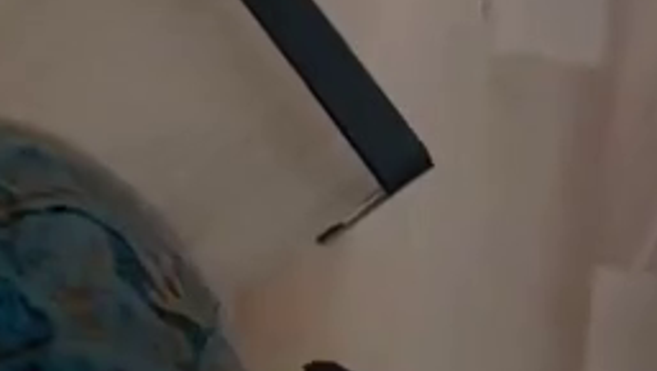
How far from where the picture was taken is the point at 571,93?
36.4 centimetres

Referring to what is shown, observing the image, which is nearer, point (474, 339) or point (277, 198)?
point (277, 198)

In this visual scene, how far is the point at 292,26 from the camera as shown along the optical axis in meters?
0.179

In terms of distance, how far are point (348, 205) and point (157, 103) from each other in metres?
0.051

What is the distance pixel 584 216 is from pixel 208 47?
0.683 feet

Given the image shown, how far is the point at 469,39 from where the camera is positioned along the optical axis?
14.33 inches

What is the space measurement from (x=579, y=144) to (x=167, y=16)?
0.213 metres

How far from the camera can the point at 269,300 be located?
0.338 m

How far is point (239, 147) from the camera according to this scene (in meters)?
0.197

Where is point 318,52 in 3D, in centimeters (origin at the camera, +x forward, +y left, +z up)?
(17.8, 0.3, 2.7)

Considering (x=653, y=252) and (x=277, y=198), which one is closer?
(x=277, y=198)

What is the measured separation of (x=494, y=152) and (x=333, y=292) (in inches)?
3.39

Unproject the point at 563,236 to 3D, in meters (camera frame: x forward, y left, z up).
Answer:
(0.355, -0.091, -0.021)

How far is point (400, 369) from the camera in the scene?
0.339m

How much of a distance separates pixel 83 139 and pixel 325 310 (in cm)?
16.9

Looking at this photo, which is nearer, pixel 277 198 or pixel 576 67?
pixel 277 198

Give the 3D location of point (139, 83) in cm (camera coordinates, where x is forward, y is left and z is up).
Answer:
(19.7, 4.6, 2.5)

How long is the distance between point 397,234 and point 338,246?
2.4 cm

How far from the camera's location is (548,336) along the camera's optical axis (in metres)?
0.348

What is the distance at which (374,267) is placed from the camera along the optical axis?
1.131ft

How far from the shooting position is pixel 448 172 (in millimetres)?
354
